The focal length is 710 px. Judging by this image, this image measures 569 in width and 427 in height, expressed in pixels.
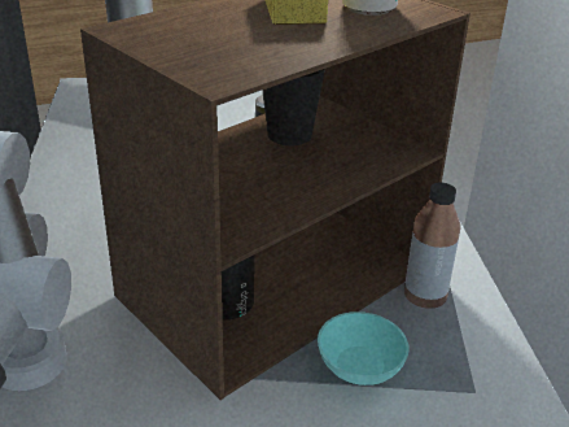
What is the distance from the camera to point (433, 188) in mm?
848

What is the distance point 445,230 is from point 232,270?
0.842 feet

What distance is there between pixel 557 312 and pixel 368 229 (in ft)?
1.795

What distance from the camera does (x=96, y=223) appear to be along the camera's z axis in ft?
3.445

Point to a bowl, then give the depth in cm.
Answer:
(362, 347), 85.0 cm

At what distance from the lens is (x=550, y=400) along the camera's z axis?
31.58 inches

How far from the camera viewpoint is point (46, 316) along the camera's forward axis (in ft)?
1.998

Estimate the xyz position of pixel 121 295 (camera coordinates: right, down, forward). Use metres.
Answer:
(-0.207, 0.103, 0.897)

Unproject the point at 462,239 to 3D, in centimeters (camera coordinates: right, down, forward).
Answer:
(25.8, 3.7, 104.5)

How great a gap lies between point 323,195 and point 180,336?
22.5 centimetres

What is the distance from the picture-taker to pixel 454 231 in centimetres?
85.7

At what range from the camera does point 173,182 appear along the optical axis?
68.2 centimetres

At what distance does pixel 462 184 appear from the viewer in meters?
2.696

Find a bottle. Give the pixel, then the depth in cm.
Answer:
[433, 249], 86.5 cm

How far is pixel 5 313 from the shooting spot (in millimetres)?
592

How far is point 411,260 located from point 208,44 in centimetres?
38.7
